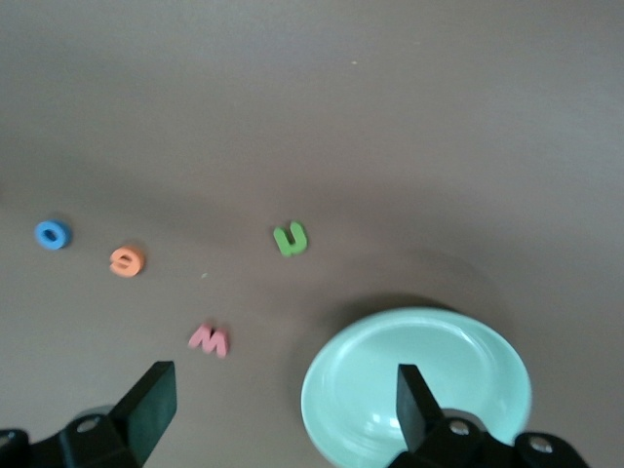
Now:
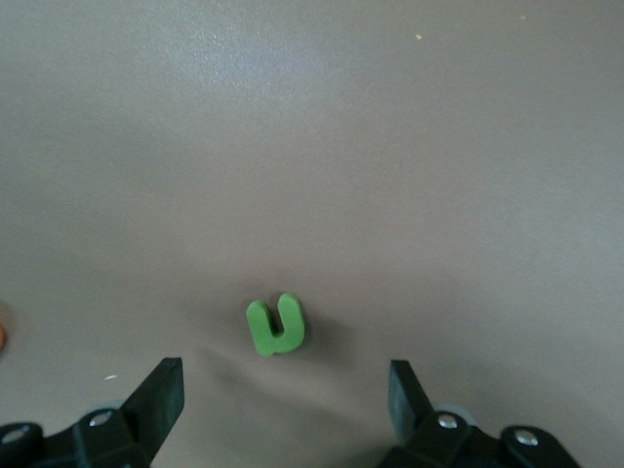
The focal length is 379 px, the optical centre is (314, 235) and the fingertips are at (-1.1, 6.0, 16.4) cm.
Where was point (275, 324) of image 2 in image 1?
[290, 238]
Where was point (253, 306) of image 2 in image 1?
[276, 230]
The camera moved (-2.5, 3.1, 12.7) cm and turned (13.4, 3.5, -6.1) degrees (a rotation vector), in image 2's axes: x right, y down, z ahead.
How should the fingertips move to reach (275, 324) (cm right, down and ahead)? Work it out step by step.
Match in image 1: (290, 238)
Lens distortion: small
Corrected for the turn = (290, 238) rotated by (-13.4, -3.5, 6.1) degrees = (260, 325)
Parallax in x = 260 - 275 = -15 px
Pixels from centre = 260 - 314 = -54 px
Depth = (focal length × move right - pixels from centre × move ahead) / parallax = (379 × (-2.5) - (-54) × 12.7) / (-15) = (-947.5 - (-685.8)) / (-15) = -261.7 / (-15) = 17.4 cm
Right of the camera = (x - centre x) × depth / focal length = (275 - 314) × 17.4 / 379 = -1.8 cm
Down from the camera = (y - centre y) × depth / focal length = (324 - 235) × 17.4 / 379 = 4.1 cm
From the fingertips = (right, down, depth) - fingertips = (-1.8, 4.1, 17.4) - (-1.1, 6.0, 16.4) = (-0.7, -1.9, 1.0) cm
Between the fingers? maybe
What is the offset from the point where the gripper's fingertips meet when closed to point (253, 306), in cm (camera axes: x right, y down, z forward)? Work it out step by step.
Match in image 1: (276, 230)
Lens distortion: small
Corrected for the turn = (276, 230) rotated by (-13.4, -3.5, 6.1) degrees = (247, 315)
Parallax in y = 315 - 306 = 9 px, too small to triangulate
Estimated depth ≈ 17.1 cm
Right of the camera = (x - centre x) × depth / focal length = (253 - 314) × 17.1 / 379 = -2.8 cm
Down from the camera = (y - centre y) × depth / focal length = (306 - 235) × 17.1 / 379 = 3.2 cm
From the fingertips = (right, down, depth) - fingertips = (-2.8, 3.2, 17.1) - (-1.1, 6.0, 16.4) = (-1.7, -2.8, 0.7) cm
Between the fingers? no
